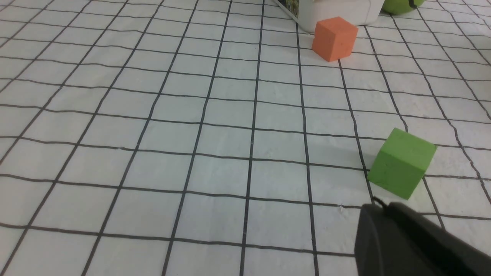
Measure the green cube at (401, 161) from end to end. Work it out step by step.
Physical size ≈ 4.9 cm
Opposite edges: (387, 190), (415, 135)
Size in the image = √((415 - 387)² + (190 - 135)²) = 62 px
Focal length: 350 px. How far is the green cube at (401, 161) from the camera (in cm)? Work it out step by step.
Distance = focal length · physical size / size in the image = 350 · 4.9 / 62 = 27.7 cm
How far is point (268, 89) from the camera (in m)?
0.38
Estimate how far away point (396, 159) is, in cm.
26.2
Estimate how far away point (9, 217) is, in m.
0.24
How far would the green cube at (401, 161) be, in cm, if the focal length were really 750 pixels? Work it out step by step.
Distance = focal length · physical size / size in the image = 750 · 4.9 / 62 = 59.3 cm
